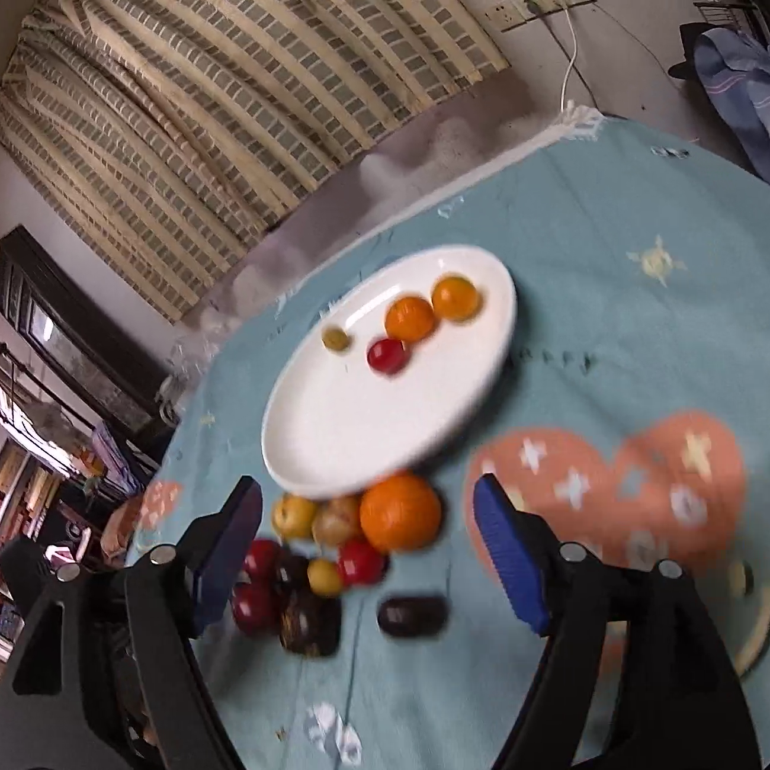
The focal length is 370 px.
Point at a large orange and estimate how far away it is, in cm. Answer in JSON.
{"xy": [399, 514], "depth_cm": 18.3}
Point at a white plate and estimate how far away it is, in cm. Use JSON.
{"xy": [340, 426], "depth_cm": 31.5}
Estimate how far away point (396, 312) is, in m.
0.30
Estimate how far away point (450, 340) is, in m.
0.29
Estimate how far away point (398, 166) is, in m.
0.90
